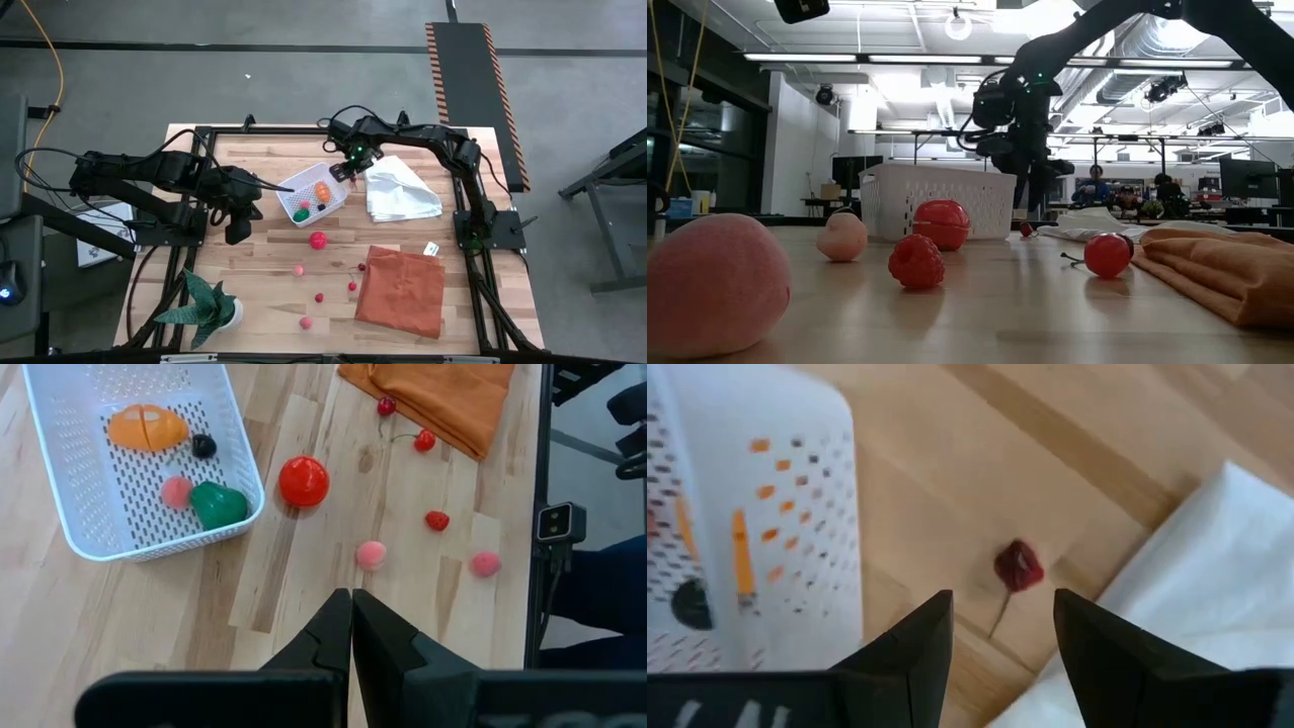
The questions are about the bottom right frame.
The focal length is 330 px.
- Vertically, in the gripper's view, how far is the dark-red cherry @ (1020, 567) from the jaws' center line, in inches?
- up: 0.1 inches
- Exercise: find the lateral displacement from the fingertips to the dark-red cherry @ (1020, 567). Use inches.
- right: 0.3 inches
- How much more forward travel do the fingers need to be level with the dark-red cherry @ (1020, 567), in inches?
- 0.9 inches
